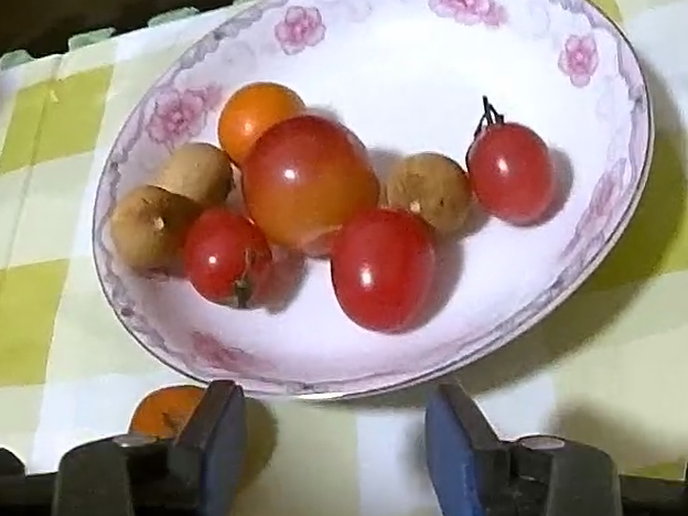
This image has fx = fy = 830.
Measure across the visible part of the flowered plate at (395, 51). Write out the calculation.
Real span: about 17.9 cm
Edges: (99, 275), (644, 83)
Apparent span = sqrt((644 - 99)^2 + (275 - 83)^2) = 578 px
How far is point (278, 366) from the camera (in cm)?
23.4
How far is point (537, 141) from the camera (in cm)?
23.7
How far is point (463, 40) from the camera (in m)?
0.301
